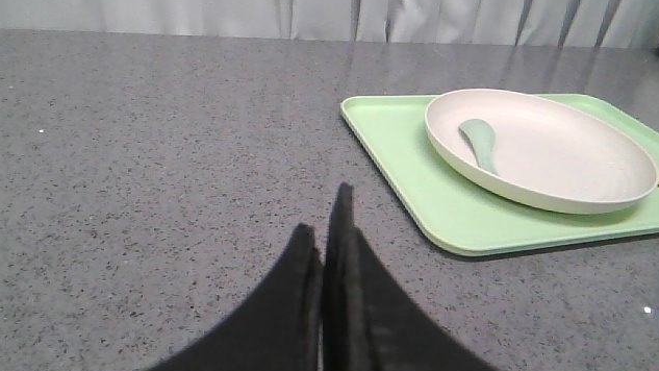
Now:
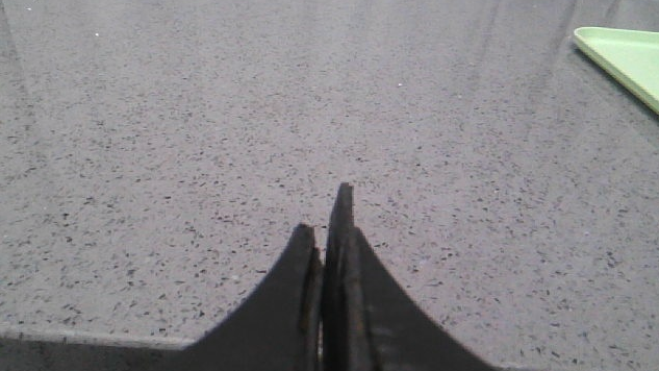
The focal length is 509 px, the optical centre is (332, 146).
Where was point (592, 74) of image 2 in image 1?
[353, 151]
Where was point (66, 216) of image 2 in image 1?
out of view
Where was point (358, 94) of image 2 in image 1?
[137, 217]
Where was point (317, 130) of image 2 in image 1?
[90, 280]
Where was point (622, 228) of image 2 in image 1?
hidden
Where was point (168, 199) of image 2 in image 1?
out of view
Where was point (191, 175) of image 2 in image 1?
out of view
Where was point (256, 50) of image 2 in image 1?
[26, 169]
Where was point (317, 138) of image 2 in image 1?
[89, 290]
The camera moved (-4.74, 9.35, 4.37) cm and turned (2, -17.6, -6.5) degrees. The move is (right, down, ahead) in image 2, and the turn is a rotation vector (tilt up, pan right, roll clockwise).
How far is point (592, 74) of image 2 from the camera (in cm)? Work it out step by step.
In image 1: (353, 151)
Lens distortion: small
Without the rotation = (353, 151) rotated by (-2, 17.6, 6.5) degrees = (515, 182)
Shift in y = 182 - 74 = 108 px
Pixels from centre = 182 - 146 = 36 px
Depth = (focal length * move down - pixels from centre * move ahead) / shift = (509 * 9.35 - 36 * 4.37) / 108 = (4759.15 - 157.32) / 108 = 4601.83 / 108 = 42.6 cm
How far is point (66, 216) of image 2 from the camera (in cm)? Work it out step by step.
In image 1: out of view, so can't triangulate
Depth by eye: about 22.3 cm
